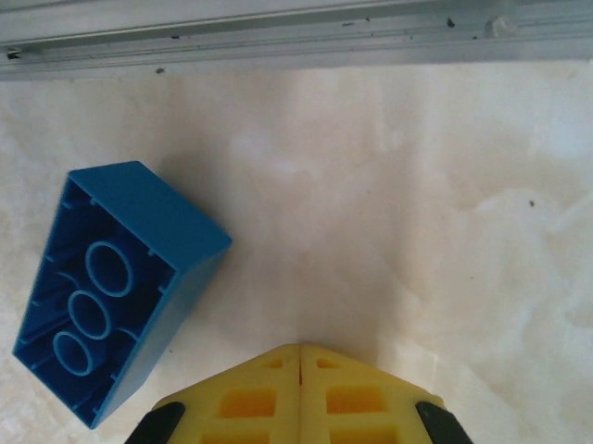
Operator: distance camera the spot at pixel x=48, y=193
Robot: 0.111 meters.
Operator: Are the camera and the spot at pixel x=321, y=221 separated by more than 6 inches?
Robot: No.
